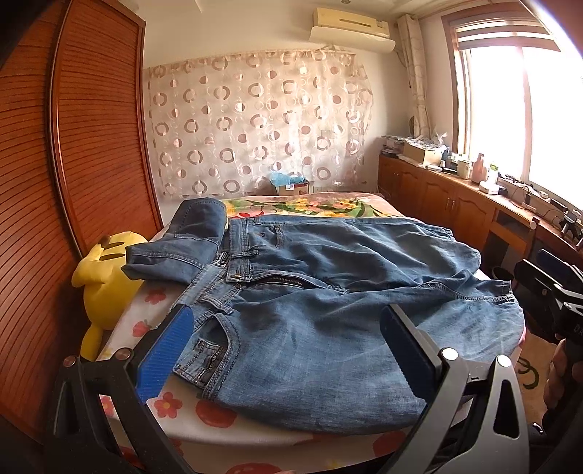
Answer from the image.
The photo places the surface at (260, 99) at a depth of 6 ft.
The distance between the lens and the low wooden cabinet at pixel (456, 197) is 4 ft.
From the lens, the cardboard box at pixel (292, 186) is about 6 ft away.
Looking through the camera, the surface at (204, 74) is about 5 ft away.
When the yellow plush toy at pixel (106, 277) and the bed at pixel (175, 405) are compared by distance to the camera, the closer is the bed.
